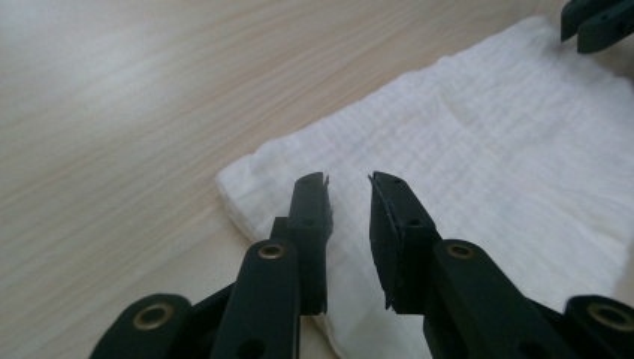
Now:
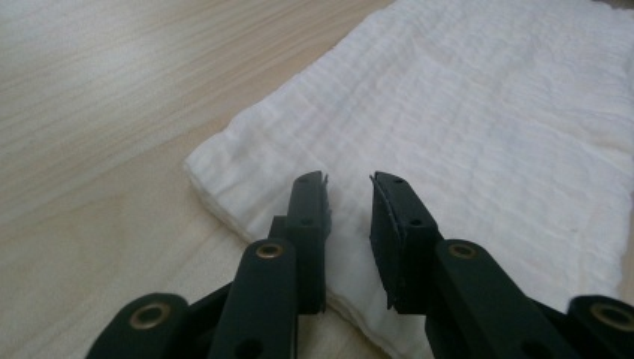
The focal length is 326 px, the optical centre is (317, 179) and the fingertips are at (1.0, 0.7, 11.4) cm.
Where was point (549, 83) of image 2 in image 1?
[562, 162]
